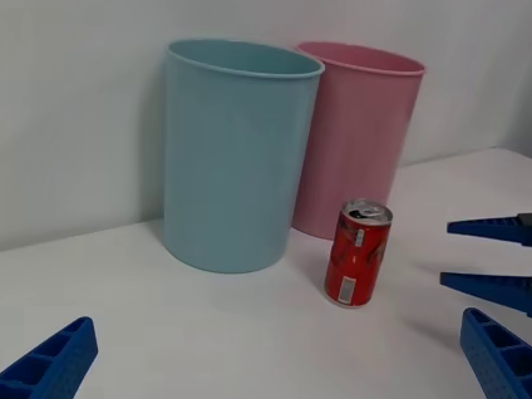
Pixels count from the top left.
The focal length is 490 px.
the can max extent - 10.7 cm
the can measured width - 5.0 cm
